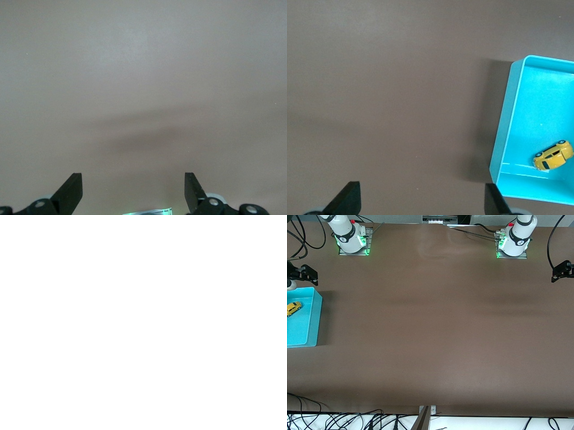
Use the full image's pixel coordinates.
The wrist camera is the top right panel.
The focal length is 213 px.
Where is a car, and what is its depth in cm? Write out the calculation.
Position in the image: (553, 155)
Edge pixels: (536, 167), (571, 147)
Size in pixels = √((571 − 536)² + (167 − 147)²) = 40 px
Physical size ≈ 10.2 cm
Depth = focal length × physical size ÷ size in pixels = 213 × 10.2 ÷ 40 = 54.3 cm
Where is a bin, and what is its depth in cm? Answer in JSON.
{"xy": [503, 132], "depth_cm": 49.6}
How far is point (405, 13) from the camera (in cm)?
50.7
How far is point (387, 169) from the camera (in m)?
0.58
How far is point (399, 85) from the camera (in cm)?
53.9
